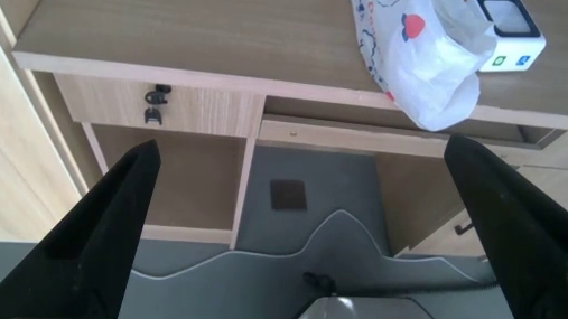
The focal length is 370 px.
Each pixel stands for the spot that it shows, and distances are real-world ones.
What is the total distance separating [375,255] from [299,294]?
279 millimetres

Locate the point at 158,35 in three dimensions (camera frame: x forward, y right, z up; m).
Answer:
(0.493, -0.172, 0.170)

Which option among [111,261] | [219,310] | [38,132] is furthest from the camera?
[219,310]

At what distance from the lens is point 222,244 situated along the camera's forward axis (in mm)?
1067

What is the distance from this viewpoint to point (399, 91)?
1.505 ft

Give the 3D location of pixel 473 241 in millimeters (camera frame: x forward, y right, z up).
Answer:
(1048, 528, -230)

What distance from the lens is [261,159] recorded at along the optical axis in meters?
1.270

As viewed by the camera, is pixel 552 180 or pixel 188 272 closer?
pixel 552 180

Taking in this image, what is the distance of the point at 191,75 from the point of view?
47.1cm

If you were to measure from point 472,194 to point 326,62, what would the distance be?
443mm

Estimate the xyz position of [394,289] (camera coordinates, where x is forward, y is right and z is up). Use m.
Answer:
(1.107, 0.329, -0.389)

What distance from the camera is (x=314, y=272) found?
1.079 m

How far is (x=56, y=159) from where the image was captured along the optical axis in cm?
61.1

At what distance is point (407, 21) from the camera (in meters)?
0.423

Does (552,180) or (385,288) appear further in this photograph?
(385,288)

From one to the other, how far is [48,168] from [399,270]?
0.985 meters

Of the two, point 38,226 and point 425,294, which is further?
point 425,294

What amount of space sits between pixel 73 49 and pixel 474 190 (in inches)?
19.22

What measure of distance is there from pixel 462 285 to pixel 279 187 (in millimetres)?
650

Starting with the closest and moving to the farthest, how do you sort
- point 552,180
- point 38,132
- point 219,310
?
point 38,132, point 552,180, point 219,310

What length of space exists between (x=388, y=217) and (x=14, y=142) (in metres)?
1.021

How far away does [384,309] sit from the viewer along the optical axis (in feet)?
2.869

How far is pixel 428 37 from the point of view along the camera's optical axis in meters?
0.409
